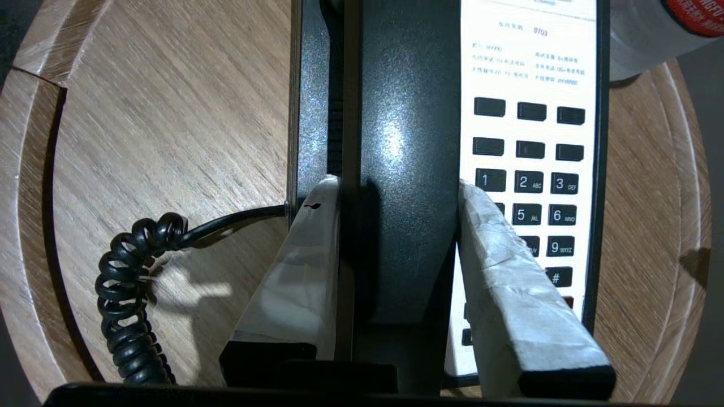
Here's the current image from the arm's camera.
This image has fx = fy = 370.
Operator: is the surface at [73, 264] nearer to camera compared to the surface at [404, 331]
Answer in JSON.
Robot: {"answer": false}
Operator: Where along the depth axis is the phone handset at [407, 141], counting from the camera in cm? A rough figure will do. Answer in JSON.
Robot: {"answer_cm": 12}
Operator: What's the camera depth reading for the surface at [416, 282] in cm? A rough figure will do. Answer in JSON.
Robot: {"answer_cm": 12}
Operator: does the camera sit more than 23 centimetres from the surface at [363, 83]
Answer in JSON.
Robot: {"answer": false}
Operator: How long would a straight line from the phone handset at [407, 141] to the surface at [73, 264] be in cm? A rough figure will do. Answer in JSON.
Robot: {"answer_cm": 15}
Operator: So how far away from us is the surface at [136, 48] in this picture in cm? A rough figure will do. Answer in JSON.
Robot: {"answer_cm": 17}
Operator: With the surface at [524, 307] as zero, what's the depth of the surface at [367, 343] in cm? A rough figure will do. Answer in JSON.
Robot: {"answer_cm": 4}
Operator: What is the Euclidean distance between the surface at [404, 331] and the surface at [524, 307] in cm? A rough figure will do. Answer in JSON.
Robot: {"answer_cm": 5}
